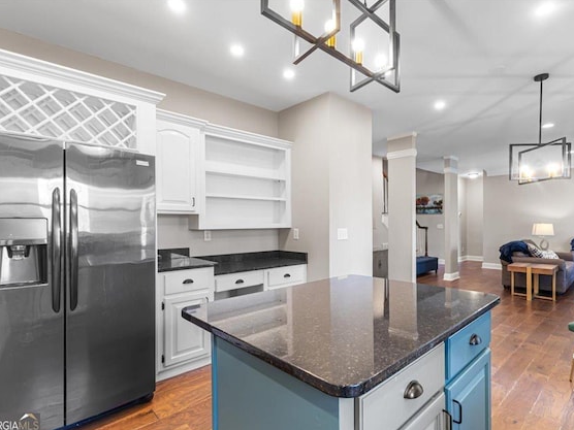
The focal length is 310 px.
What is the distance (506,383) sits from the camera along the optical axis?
8.18ft

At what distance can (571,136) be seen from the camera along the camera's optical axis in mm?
5079

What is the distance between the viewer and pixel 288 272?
137 inches

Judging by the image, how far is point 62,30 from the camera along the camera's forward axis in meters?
2.46

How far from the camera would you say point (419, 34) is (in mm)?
2363

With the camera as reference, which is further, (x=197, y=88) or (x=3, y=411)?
(x=197, y=88)

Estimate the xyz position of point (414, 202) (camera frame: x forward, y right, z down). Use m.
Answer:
(5.16, 2.16, -0.21)

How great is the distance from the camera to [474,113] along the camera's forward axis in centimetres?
409

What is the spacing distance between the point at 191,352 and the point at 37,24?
2812 millimetres

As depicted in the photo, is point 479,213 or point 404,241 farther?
point 479,213

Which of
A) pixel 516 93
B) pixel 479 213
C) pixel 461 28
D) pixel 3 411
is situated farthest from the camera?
pixel 479 213

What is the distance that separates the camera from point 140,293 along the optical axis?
231cm

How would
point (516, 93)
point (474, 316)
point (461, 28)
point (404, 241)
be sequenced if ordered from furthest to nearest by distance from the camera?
point (404, 241)
point (516, 93)
point (461, 28)
point (474, 316)

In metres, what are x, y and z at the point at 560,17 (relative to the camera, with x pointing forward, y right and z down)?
(2.09, 1.92, -1.39)

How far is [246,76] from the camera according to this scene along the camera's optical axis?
10.3 ft

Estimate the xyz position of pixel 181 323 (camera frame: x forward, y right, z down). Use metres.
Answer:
(2.73, -0.90, 0.93)

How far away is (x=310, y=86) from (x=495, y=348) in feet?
11.1

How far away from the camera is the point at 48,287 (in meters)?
1.97

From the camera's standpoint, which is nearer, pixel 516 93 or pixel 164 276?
pixel 164 276

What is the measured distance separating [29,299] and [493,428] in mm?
2971

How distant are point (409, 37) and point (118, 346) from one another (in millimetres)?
3128

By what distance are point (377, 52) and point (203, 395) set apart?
10.2ft

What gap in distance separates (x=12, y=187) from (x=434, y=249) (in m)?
9.30
